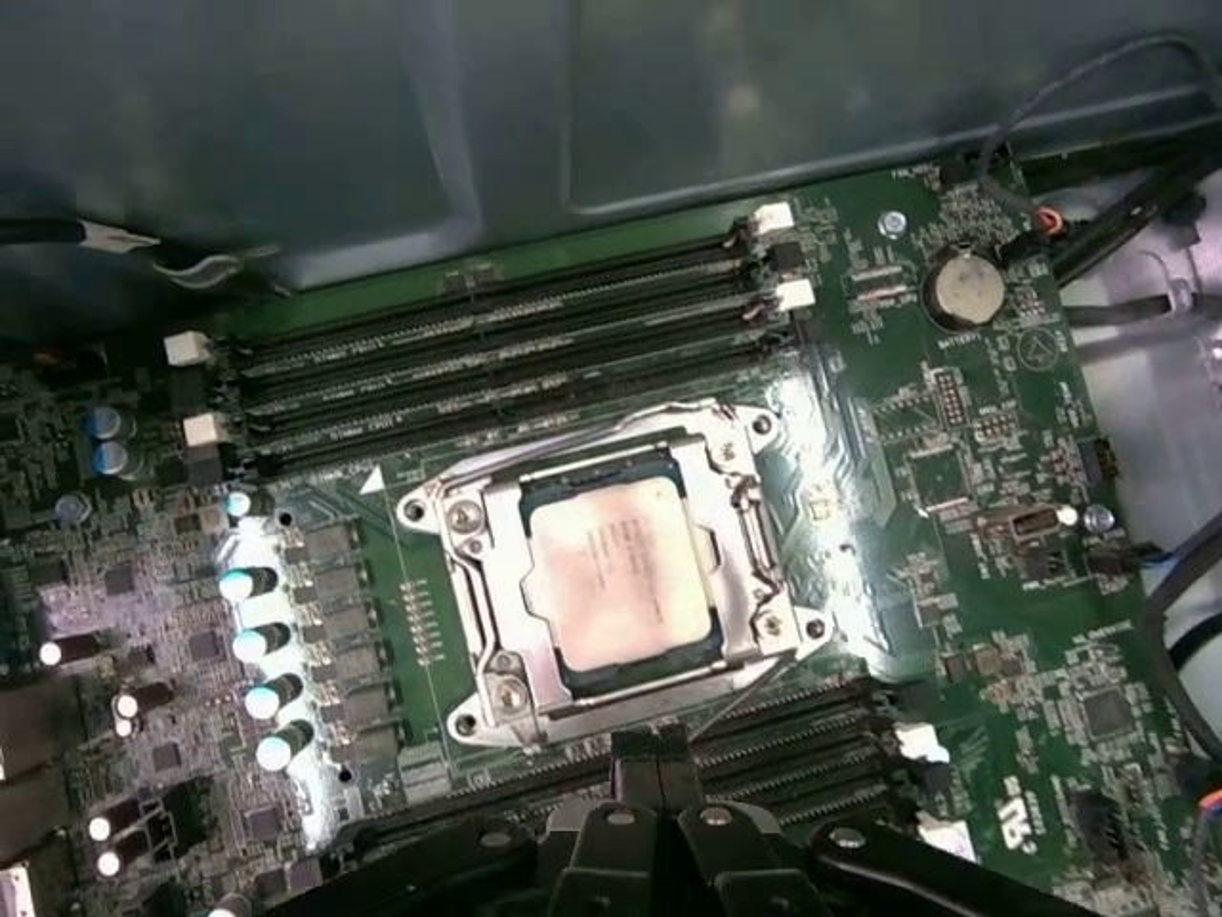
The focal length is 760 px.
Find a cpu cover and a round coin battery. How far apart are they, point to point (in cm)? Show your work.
Cpu cover: at (736, 543), depth ≈ 19.5 cm
Round coin battery: at (961, 289), depth ≈ 20.7 cm
Difference in the image plane ≈ 9.4 cm
Depth difference = 20.7 − 19.5 = 1.2 cm
Distance = √(difference in the image plane² + depth difference²) = √(9.4² + 1.2²) = 9.5 cm
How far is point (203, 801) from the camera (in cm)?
18.5
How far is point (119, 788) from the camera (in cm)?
18.3
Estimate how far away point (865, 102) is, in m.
0.176
